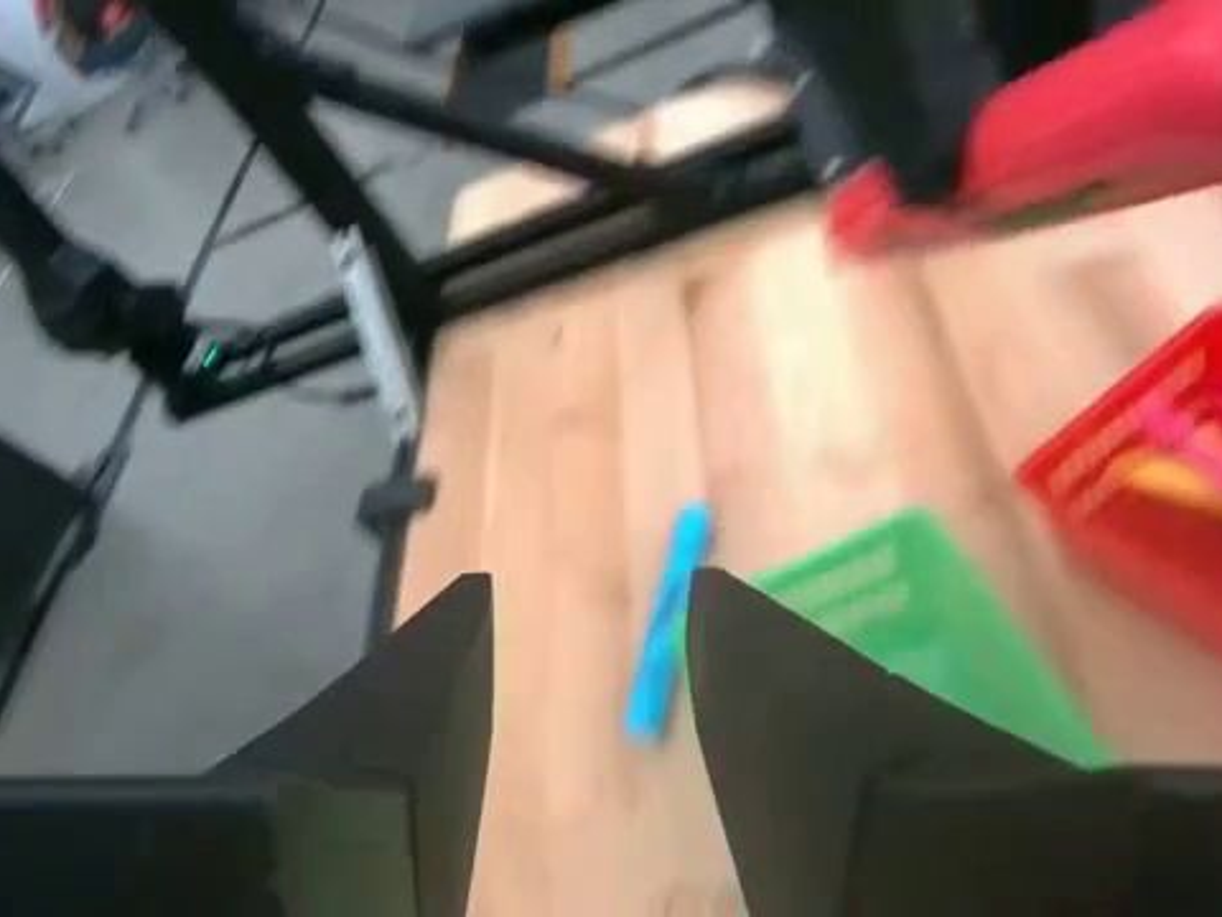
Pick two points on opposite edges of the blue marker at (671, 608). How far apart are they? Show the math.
True size ≈ 12.6 cm
Edges: (640, 741), (697, 503)
Apparent size = √((697 − 640)² + (741 − 503)²) = 245 px
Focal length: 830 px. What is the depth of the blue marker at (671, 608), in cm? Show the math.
Depth = focal length × true size / apparent size = 830 × 12.6 / 245 = 42.7 cm
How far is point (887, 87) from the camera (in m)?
0.11
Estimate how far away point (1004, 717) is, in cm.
31.7
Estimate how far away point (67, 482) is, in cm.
242.5
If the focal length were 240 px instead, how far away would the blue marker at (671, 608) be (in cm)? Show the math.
Depth = focal length × true size / apparent size = 240 × 12.6 / 245 = 12.3 cm
